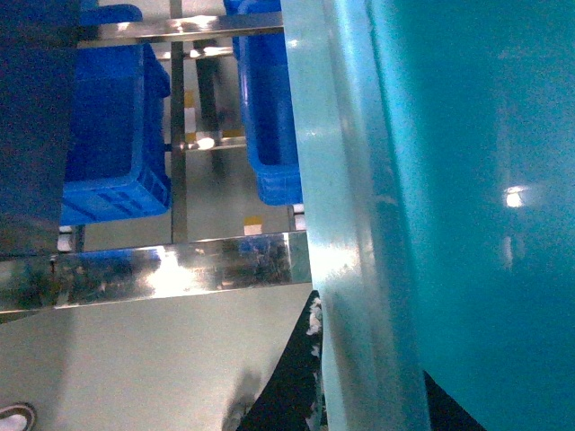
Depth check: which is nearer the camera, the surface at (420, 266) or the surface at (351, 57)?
surface at (351, 57)
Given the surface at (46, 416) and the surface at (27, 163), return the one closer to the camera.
surface at (27, 163)
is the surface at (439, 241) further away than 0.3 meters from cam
No.
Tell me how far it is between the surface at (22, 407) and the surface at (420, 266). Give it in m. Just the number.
1.012
